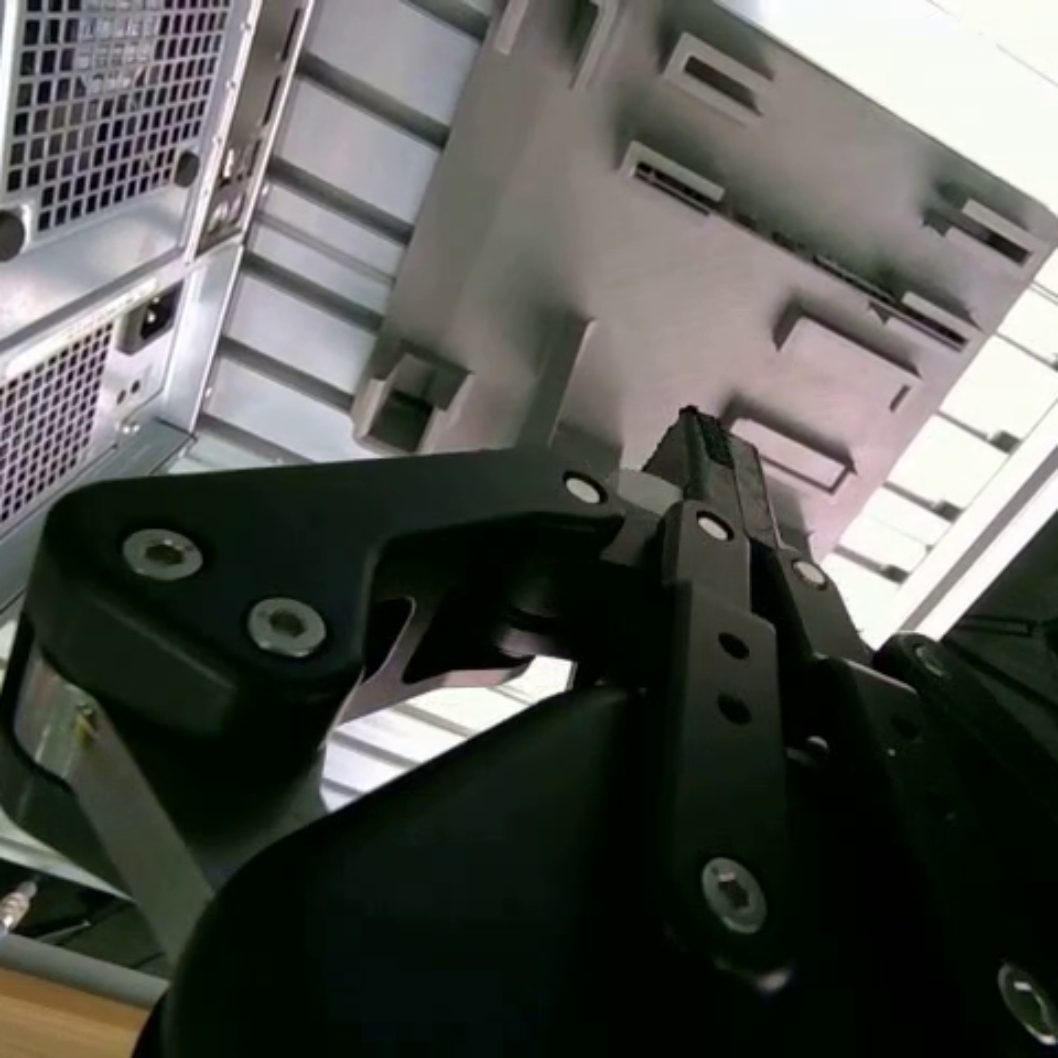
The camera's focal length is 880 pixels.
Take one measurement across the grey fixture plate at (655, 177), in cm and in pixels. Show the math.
True size ≈ 21.8 cm
Opposite edges: (433, 184), (964, 367)
Apparent size = √((964 − 433)² + (367 − 184)²) = 562 px
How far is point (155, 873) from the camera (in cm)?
6.9
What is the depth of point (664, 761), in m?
0.074
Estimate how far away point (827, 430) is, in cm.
36.7
